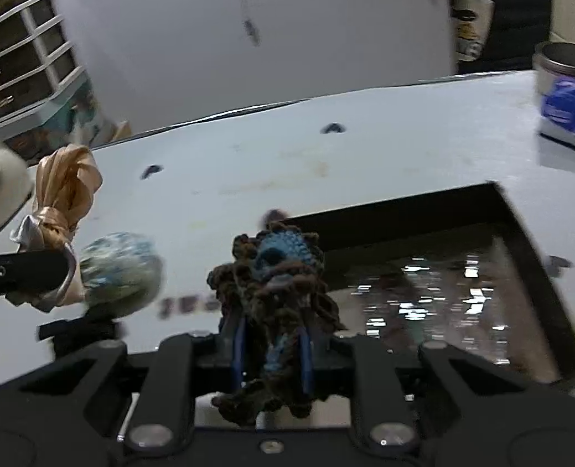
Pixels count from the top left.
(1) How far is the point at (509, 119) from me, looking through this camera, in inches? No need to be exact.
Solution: 19 inches.
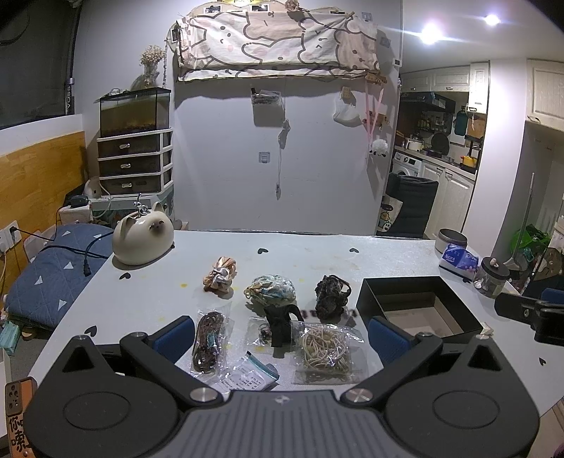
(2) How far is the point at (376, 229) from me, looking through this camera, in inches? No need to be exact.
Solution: 61 inches.
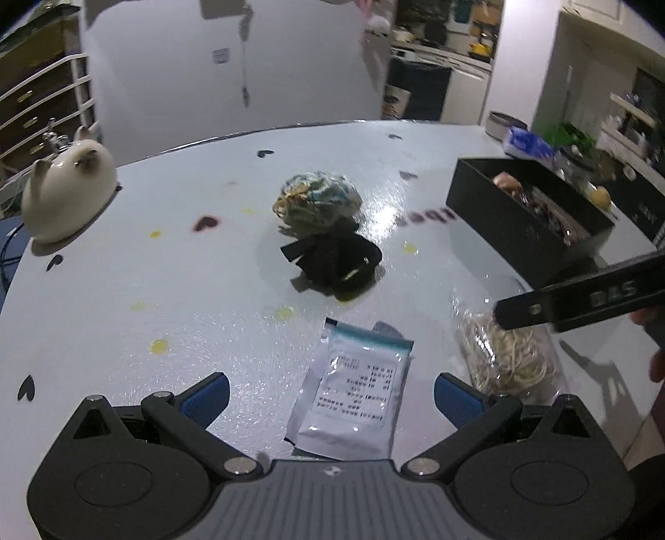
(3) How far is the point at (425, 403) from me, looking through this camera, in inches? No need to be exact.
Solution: 8 inches.
